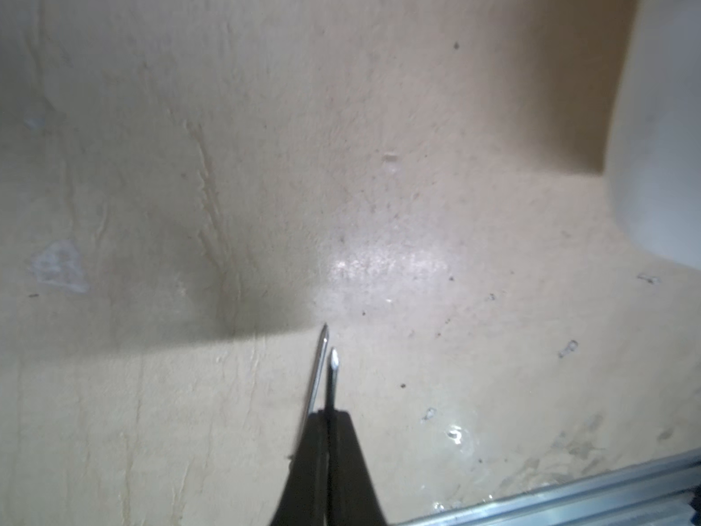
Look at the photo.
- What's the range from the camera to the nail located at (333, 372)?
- 5.2 in
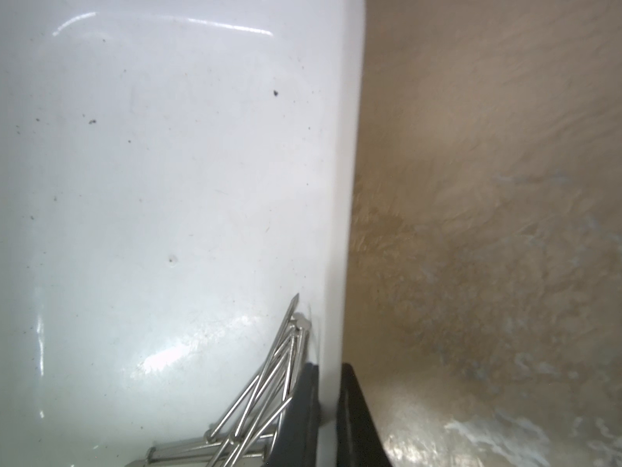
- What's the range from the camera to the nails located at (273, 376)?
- 5.3 in
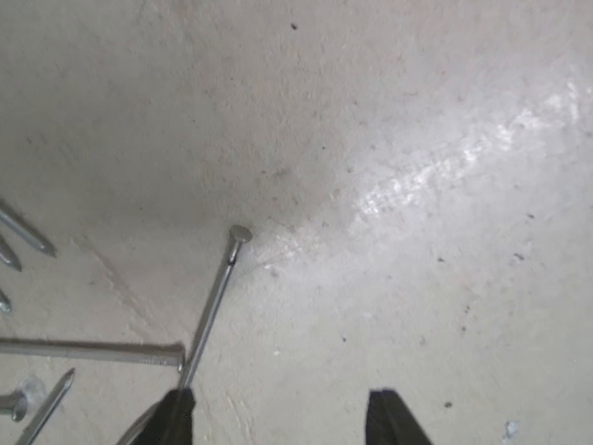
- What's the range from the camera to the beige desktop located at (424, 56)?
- 4.5 in
